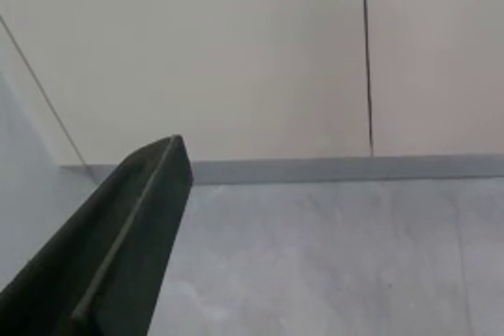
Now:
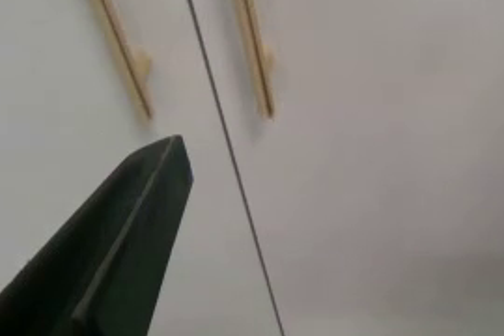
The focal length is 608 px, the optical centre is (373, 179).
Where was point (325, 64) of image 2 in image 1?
out of view
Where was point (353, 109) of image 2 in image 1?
out of view
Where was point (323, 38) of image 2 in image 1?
out of view
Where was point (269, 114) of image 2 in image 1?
out of view
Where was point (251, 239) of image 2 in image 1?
out of view
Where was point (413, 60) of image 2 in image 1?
out of view
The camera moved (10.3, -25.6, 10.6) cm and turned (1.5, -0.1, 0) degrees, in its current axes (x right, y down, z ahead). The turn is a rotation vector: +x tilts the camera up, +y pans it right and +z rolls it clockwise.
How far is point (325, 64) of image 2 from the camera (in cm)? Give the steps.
Same point in image 1: out of view, so can't triangulate
Depth: about 39.0 cm
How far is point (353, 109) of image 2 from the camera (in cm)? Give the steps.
Same point in image 1: out of view, so can't triangulate
Depth: about 42.1 cm
